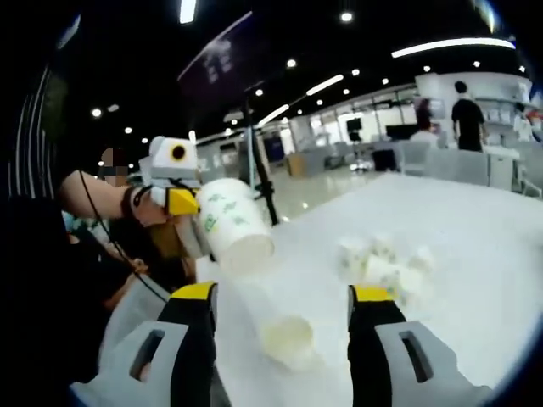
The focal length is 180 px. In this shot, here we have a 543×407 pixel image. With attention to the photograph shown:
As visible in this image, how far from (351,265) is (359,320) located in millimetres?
303

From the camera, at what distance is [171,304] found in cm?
7.4

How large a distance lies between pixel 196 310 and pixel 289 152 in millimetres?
5664

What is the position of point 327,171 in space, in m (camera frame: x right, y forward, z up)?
(1.411, 5.388, 1.110)

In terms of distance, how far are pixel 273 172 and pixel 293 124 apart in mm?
1684

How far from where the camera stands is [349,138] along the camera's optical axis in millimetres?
4470

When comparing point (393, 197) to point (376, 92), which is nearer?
point (393, 197)

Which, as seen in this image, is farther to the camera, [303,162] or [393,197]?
[303,162]

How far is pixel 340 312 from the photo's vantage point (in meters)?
0.27

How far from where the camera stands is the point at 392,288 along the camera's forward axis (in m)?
0.21

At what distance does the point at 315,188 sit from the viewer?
4.18m

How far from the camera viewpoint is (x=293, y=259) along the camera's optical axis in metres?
0.46

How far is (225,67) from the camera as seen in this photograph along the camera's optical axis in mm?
503

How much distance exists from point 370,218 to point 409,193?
29.0 centimetres

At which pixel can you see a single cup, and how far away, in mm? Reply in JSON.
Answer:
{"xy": [288, 339], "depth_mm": 173}

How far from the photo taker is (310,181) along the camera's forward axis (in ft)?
15.95

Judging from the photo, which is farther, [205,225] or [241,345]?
[241,345]

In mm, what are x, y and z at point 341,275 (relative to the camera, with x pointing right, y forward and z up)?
(130, 357, -147)
